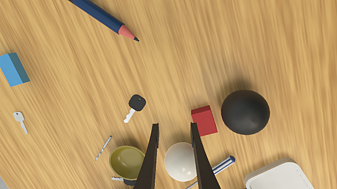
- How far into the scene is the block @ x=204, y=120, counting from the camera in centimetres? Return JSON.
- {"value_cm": 30.1}
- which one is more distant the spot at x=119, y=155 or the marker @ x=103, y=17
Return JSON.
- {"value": "spot at x=119, y=155"}
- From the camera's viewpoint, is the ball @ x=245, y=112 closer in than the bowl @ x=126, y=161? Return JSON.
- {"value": true}
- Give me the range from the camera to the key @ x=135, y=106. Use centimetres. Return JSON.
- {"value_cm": 32.7}
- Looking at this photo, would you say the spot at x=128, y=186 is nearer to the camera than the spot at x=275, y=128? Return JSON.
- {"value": false}
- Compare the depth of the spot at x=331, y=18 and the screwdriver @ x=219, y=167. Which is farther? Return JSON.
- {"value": "screwdriver @ x=219, y=167"}
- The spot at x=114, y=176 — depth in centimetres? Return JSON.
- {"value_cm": 38.5}
